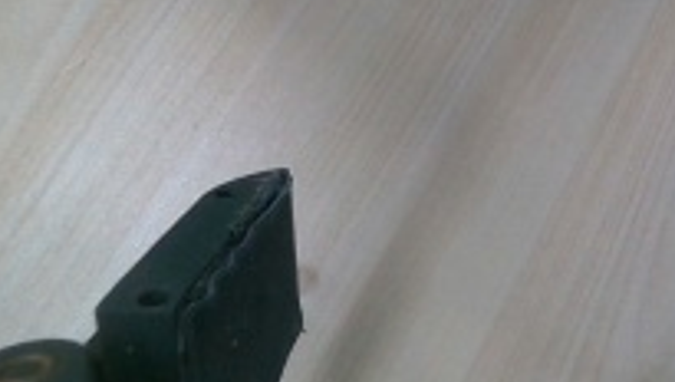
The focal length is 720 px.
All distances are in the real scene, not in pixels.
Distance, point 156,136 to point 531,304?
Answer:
Just about 9.4 centimetres.
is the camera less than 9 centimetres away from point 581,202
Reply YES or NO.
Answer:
NO
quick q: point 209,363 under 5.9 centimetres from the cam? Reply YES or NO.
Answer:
NO
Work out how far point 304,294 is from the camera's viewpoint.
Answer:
It's roughly 16.3 centimetres from the lens.
